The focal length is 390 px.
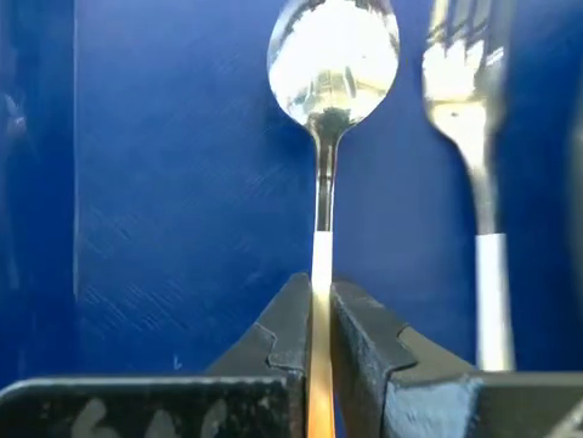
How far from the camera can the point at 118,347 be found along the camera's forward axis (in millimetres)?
118

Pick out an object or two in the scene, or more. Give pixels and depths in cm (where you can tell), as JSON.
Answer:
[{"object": "spoon", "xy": [332, 61], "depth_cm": 10.3}, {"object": "fork", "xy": [473, 134]}]

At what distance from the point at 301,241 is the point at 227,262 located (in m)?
0.025

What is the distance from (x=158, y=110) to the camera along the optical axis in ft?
0.416

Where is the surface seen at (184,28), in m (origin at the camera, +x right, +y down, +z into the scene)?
(-0.036, -0.063, 0.130)

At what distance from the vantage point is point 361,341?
0.068 meters

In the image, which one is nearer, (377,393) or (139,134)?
(377,393)

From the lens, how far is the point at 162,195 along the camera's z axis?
12.5 centimetres

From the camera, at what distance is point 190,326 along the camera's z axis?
0.121 metres

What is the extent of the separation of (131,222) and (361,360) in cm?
8.7

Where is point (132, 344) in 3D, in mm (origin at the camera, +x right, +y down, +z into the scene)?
(-49, 39, 119)

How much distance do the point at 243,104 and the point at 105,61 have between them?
0.153 ft

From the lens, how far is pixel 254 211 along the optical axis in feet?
0.417

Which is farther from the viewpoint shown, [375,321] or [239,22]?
[239,22]

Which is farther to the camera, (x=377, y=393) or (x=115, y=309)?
(x=115, y=309)

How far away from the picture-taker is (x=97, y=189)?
123mm

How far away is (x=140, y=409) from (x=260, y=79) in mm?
116

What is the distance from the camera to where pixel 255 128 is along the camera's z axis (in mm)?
130
